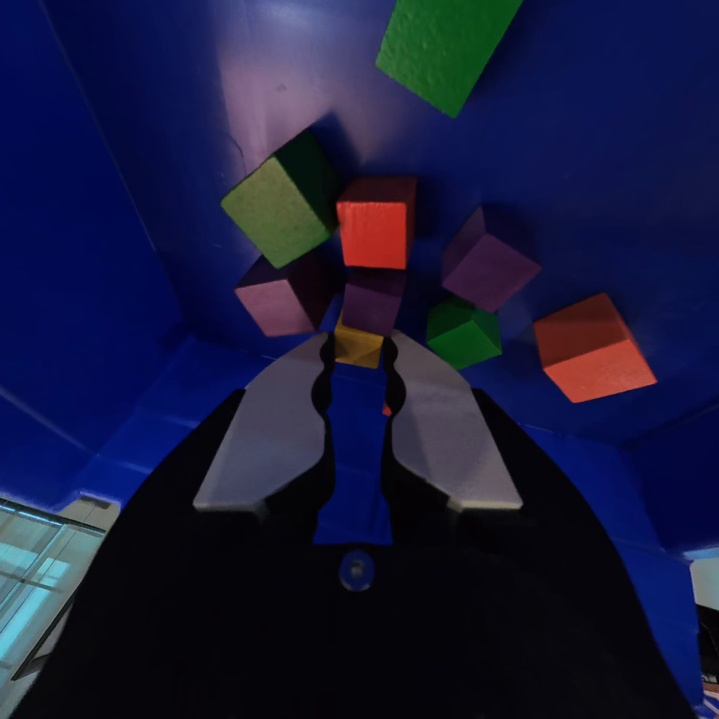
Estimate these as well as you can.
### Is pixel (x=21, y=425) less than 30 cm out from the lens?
Yes

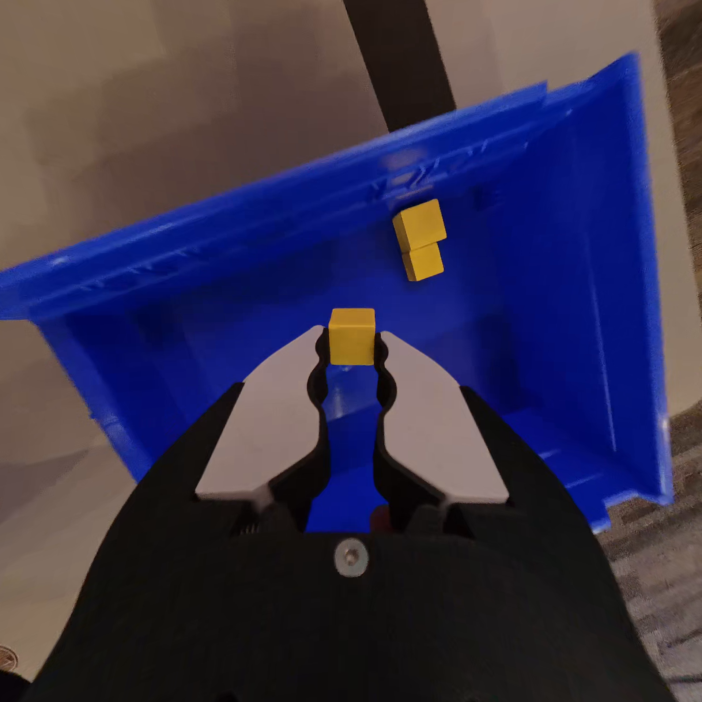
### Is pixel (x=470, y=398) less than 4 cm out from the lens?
No

